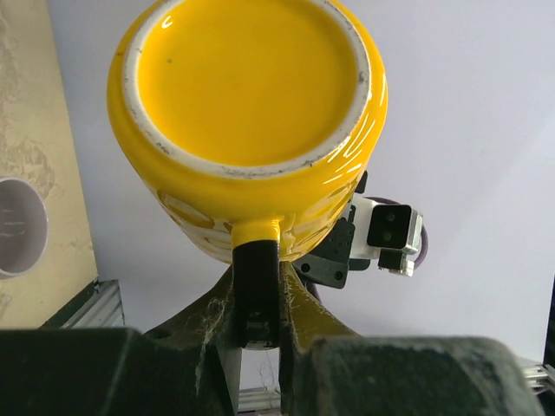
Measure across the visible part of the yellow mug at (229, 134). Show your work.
True span ≈ 7.4 cm
Endpoints: (114, 134), (379, 134)
Span in the image = 379 − 114 = 265 px
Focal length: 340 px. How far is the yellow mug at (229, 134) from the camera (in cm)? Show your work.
Distance from the camera = focal length × true span / span in the image = 340 × 7.4 / 265 = 9.5 cm
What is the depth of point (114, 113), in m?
0.091
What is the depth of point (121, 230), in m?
0.647
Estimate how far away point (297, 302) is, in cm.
9.6
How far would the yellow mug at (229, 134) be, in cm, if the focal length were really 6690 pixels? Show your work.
Distance from the camera = focal length × true span / span in the image = 6690 × 7.4 / 265 = 186.8 cm
